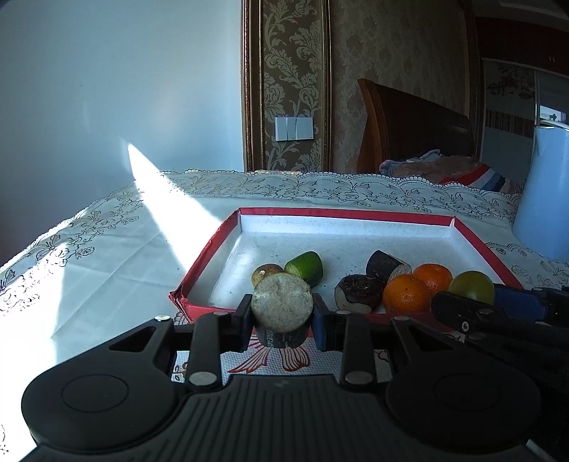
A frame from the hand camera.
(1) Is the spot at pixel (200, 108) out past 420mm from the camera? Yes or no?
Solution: yes
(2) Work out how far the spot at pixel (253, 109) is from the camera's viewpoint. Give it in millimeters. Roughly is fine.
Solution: 818
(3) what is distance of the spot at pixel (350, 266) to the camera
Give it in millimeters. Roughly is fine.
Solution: 286
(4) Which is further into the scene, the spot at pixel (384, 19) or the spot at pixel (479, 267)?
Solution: spot at pixel (384, 19)
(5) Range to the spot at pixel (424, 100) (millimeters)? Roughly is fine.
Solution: 1416
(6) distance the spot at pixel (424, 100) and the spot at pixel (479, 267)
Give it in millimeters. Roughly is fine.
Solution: 1651
